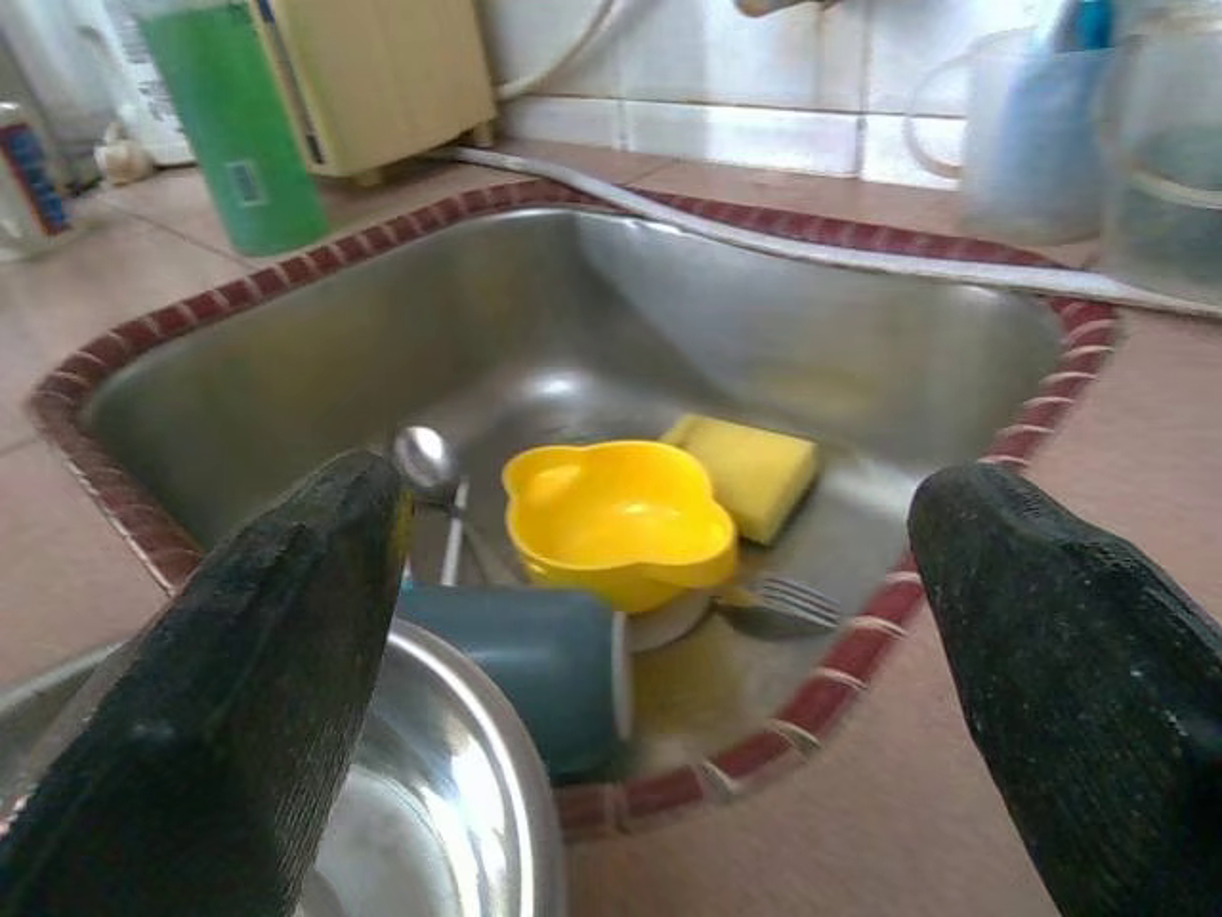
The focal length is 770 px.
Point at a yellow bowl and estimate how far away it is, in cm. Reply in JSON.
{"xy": [617, 511], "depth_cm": 41.8}
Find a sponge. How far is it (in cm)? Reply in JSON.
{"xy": [747, 470], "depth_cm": 44.3}
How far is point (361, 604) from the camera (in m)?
0.083
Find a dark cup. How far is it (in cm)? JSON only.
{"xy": [527, 650], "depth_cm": 29.6}
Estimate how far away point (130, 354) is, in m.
0.401
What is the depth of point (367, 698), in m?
0.088
